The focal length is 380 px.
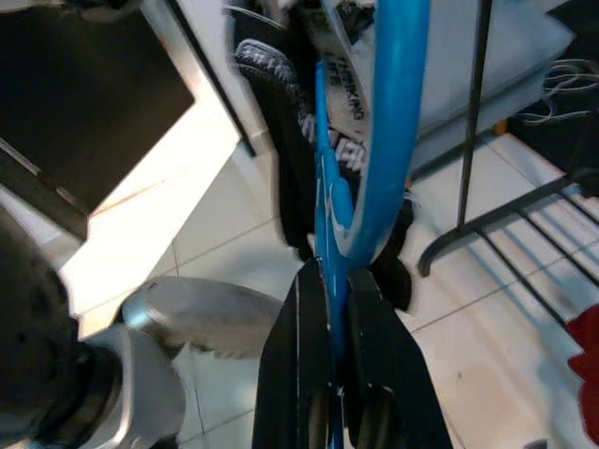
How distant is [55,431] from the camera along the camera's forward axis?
240mm

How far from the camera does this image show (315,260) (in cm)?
9.2

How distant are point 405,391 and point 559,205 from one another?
1.07m

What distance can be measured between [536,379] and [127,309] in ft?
2.54

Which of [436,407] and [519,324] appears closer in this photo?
[436,407]

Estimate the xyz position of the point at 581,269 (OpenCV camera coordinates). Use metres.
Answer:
(0.623, 0.113, 0.824)

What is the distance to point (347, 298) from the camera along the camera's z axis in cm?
8.0

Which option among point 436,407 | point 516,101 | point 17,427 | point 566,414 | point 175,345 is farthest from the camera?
point 516,101

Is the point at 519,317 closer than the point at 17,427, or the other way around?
the point at 17,427

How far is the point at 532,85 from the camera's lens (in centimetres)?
95.2

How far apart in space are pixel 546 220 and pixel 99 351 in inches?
39.18

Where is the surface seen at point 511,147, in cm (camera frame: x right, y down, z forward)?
(61.3, -20.7, 108.1)

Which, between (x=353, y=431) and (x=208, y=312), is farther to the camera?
(x=208, y=312)

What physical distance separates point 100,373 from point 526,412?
30.63 inches

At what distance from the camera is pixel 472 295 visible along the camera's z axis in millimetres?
869

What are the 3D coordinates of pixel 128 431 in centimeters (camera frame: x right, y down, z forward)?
(-11.8, 14.8, 25.9)

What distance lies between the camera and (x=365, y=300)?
0.08 m

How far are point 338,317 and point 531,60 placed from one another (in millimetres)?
1036

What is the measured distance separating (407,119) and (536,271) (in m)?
0.96

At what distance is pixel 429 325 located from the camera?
0.86m

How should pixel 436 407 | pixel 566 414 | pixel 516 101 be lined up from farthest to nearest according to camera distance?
pixel 516 101, pixel 566 414, pixel 436 407

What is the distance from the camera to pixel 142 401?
276 mm

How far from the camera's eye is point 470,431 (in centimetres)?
72.5
